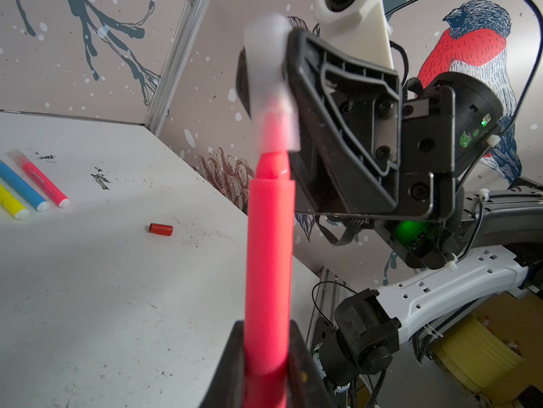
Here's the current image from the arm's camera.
sensor-to-short translucent whitish cap at [268, 81] distance ... 6.9 cm.
the slim pink plastic marker at [268, 247] z-depth ... 6.8 cm.
point [79, 195] depth estimate ... 38.1 cm.
d(the short translucent whitish cap at [268, 81], the slim pink plastic marker at [268, 247]) ... 4.6 cm.
point [216, 186] depth ... 76.7 cm.
extra depth of point [11, 188] over point [32, 265] ... 5.4 cm.
spatial distance point [256, 361] to point [216, 186] ... 72.7 cm.
